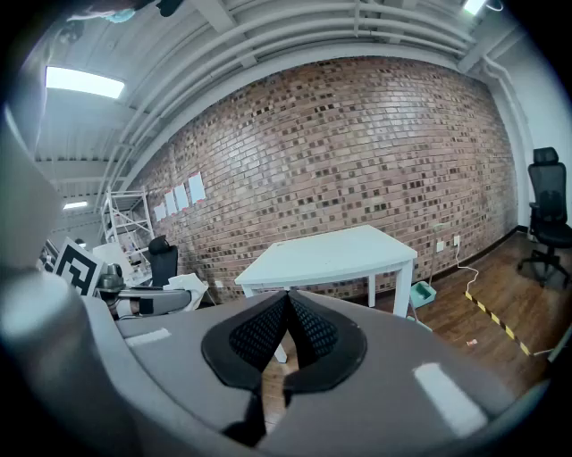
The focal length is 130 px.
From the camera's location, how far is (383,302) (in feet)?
3.22

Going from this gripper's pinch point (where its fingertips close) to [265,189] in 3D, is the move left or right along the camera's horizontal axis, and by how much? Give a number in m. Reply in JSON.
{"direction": "left", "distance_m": 0.179}

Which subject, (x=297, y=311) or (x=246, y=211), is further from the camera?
(x=246, y=211)

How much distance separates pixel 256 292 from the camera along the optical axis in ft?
2.10

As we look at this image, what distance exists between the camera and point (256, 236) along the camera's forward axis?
1.21 m

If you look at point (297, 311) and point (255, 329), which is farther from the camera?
point (297, 311)

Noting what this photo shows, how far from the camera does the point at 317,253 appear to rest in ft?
2.28

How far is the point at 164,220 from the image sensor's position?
1523 millimetres

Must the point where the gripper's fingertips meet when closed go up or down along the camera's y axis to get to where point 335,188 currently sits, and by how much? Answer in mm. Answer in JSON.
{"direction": "up", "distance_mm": 340}

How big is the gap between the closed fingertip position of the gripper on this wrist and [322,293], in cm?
124.5

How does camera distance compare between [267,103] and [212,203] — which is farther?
[212,203]

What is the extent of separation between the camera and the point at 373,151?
2.847 feet

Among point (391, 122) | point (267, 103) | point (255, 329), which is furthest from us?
point (267, 103)

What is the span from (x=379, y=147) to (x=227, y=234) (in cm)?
155.8

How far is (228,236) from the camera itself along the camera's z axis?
4.211 ft

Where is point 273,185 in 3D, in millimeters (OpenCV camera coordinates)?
(-123, -341, 1094)

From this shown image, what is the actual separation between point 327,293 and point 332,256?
74.8 cm

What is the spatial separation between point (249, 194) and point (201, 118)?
1.16m

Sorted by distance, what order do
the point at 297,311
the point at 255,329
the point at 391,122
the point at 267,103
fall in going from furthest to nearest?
the point at 267,103 > the point at 391,122 > the point at 297,311 > the point at 255,329

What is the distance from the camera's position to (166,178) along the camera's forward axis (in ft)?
4.59

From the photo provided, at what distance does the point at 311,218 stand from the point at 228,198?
2.619 feet

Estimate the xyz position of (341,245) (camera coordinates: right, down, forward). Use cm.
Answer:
(29.6, 10.5, 70.5)

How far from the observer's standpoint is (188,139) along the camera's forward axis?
1.23m

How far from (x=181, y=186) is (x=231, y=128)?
0.90 metres

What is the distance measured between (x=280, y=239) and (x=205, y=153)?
1202 millimetres

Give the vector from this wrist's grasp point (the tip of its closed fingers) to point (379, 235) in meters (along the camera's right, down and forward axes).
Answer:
(0.525, 0.000, 0.569)

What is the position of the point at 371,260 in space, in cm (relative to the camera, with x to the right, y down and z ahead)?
(32.1, 13.2, 46.2)
